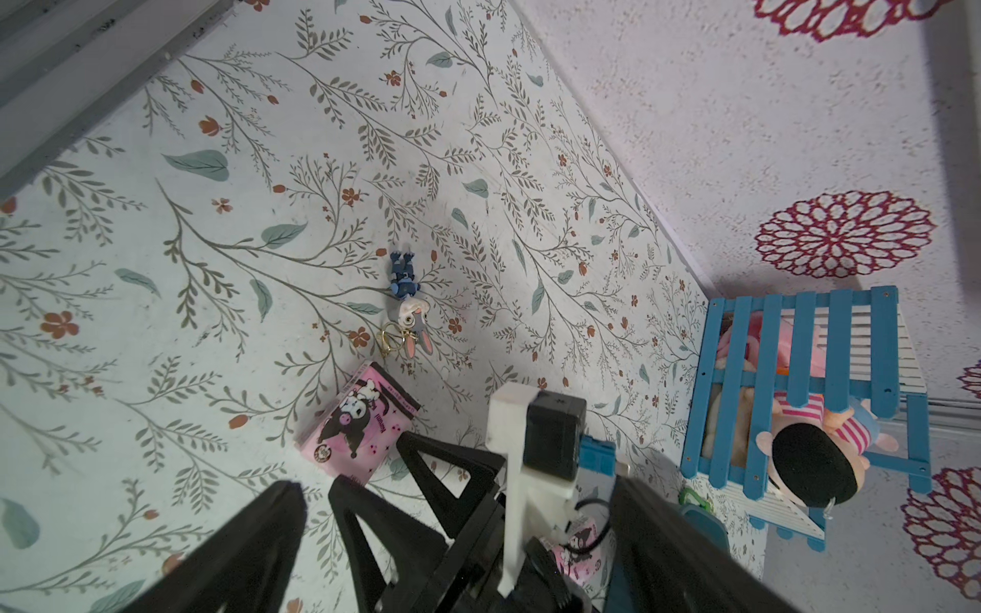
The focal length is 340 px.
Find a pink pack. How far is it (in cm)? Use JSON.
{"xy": [345, 441], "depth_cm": 23.7}
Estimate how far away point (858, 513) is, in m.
0.673
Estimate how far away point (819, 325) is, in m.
0.504
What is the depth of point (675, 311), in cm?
56.2
